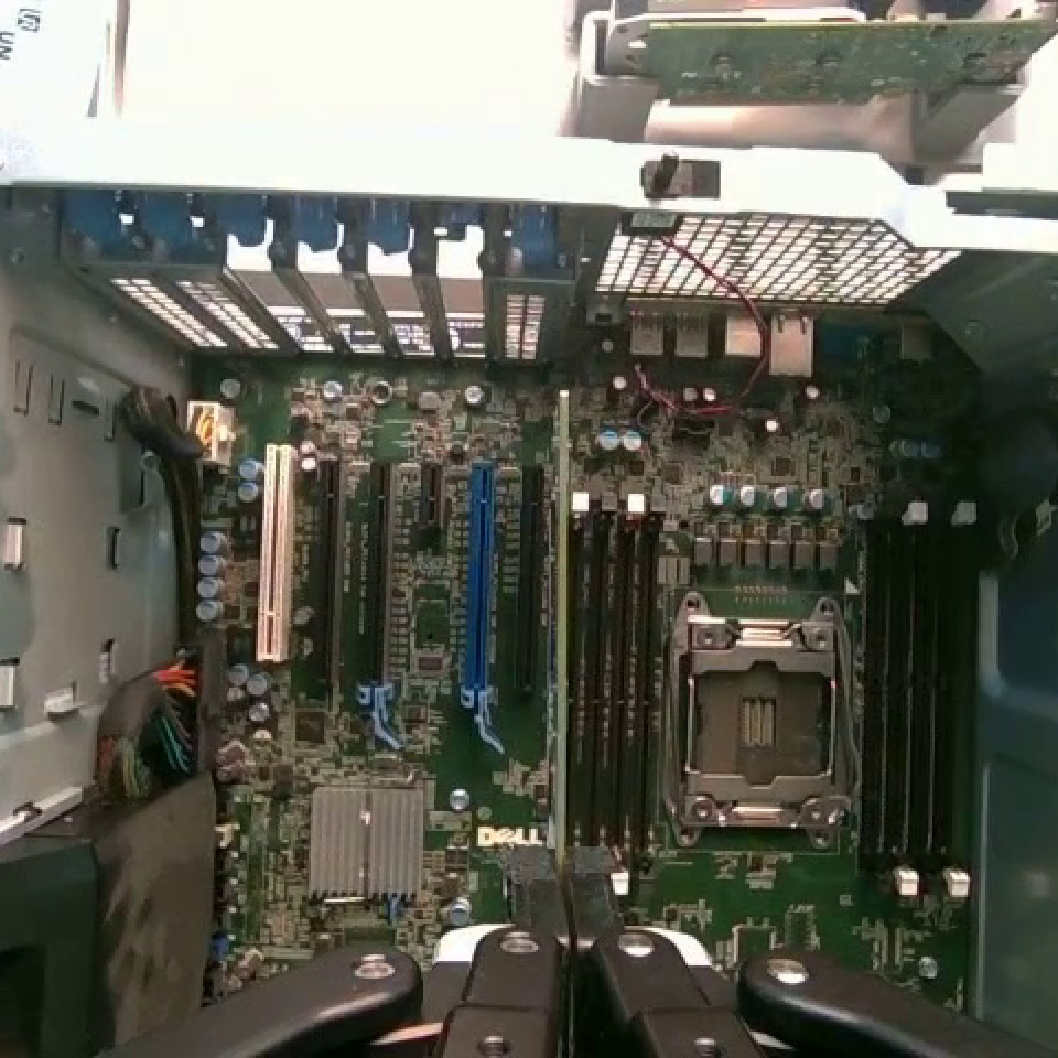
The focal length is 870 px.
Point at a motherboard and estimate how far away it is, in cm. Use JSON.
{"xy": [635, 607], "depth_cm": 35.6}
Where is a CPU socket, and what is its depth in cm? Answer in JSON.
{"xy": [752, 704], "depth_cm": 35.5}
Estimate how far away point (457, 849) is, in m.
0.352
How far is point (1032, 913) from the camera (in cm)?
31.8
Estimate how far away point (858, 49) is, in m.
0.320
